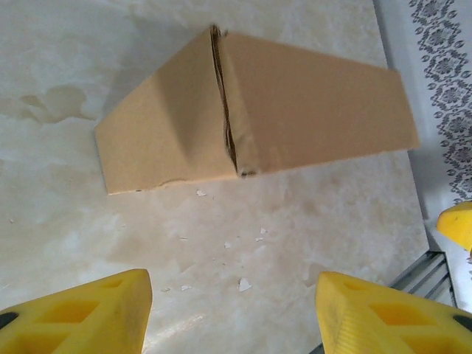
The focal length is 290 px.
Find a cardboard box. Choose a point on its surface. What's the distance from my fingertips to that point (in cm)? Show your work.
Where the fingertips would meet: at (233, 285), depth ≈ 9.4 cm
Cardboard box: at (240, 106), depth ≈ 10.9 cm
Forward = object depth - fingertip depth = 10.9 - 9.4 = 1.5 cm
Right of the fingertips ≈ 0.3 cm
Down from the fingertips ≈ -6.2 cm
Straight-line distance = sqrt(forward^2 + right^2 + down^2) = sqrt(1.5^2 + 0.3^2 + (-6.2)^2) = 6.4 cm
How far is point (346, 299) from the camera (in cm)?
7.1
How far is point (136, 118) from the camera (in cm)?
16.1
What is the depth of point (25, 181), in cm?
18.3
